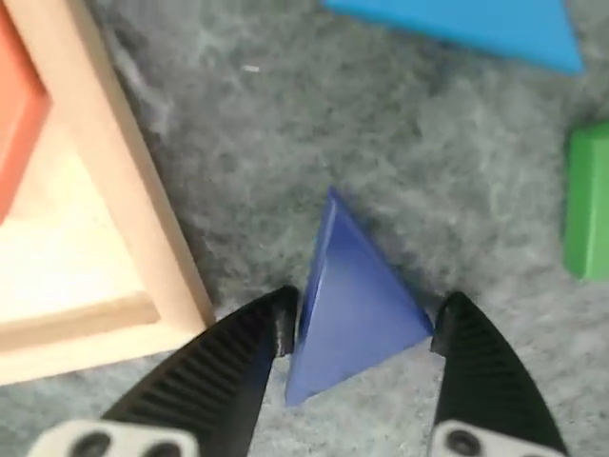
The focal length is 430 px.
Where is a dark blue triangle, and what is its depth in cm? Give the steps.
Position in the image: (352, 305)
Endpoints: (304, 296), (432, 325)
Span in the image = sqrt((432 - 304)^2 + (325 - 296)^2) = 131 px
Physical span ≈ 3.5 cm
Depth = focal length * physical span / span in the image = 430 * 3.5 / 131 = 11.5 cm
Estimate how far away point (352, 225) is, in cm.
9.7
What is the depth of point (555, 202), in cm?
10.2
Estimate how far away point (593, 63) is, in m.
0.087
